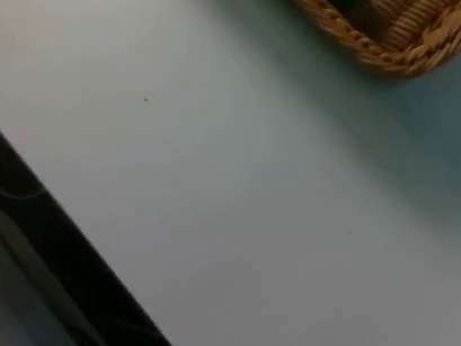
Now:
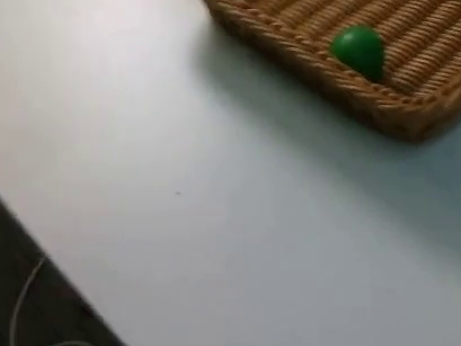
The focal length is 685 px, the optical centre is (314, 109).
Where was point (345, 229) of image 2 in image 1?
[305, 166]
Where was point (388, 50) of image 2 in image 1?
out of view
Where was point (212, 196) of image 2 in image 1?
[172, 116]
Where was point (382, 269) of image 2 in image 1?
[336, 213]
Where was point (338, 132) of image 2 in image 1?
[307, 54]
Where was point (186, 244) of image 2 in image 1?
[144, 167]
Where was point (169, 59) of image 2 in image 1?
out of view
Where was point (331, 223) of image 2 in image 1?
[292, 159]
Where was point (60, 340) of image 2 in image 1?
hidden
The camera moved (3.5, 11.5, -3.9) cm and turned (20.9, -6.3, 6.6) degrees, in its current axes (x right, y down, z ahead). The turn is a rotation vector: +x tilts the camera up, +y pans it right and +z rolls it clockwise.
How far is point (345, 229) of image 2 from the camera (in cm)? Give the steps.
In image 1: (305, 166)
Lens distortion: small
With the camera's turn undone = (305, 166) rotated by (-20.9, 6.3, -6.6) degrees = (407, 435)
Shift in y = 435 - 229 = 206 px
Pixels from centre = 435 - 109 = 326 px
Depth = (focal length * move down - pixels from centre * move ahead) / shift = (685 * 11.5 - 326 * (-3.9)) / 206 = (7877.5 - (-1271.4)) / 206 = 9148.9 / 206 = 44.4 cm
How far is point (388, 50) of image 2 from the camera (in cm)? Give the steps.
In image 1: out of view, so can't triangulate
Depth by eye ~ 54.1 cm
